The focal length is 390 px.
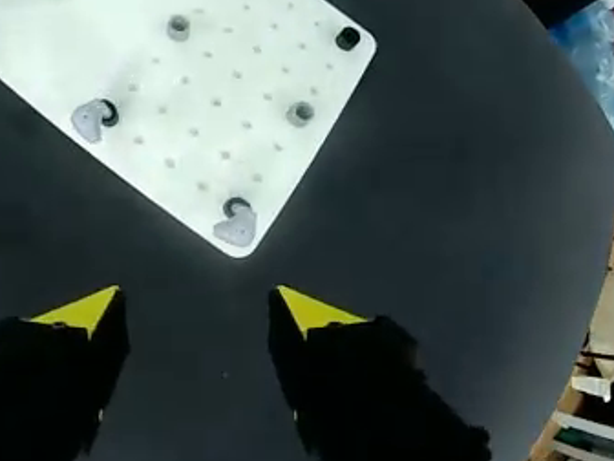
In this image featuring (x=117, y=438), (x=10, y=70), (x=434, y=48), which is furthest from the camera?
(x=434, y=48)

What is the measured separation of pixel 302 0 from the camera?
0.206 metres

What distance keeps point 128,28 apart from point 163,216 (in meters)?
0.104

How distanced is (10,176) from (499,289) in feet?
1.079

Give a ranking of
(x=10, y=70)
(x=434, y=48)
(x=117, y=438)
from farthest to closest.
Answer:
(x=434, y=48) > (x=117, y=438) > (x=10, y=70)

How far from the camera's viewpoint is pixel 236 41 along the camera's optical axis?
7.53 inches

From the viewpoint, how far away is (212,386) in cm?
19.5

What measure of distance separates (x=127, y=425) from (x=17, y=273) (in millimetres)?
103

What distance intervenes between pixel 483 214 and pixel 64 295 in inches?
10.54

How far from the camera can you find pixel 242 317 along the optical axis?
200 millimetres

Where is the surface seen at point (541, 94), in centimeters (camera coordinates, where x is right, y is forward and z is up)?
(22.6, 29.6, 10.8)

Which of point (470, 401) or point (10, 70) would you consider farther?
point (470, 401)

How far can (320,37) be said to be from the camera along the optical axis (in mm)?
210

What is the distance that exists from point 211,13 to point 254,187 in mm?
101

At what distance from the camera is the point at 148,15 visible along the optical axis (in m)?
0.173

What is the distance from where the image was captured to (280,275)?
0.677 ft

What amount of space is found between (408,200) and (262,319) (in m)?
0.111

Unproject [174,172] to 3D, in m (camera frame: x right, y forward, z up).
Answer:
(-0.065, 0.182, 0.028)

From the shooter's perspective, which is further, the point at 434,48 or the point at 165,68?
the point at 434,48

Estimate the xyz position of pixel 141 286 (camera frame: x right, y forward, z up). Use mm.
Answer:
(-81, 181, -30)

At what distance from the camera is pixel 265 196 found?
19.9 cm

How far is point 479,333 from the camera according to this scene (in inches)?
10.34

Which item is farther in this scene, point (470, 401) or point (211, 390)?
point (470, 401)
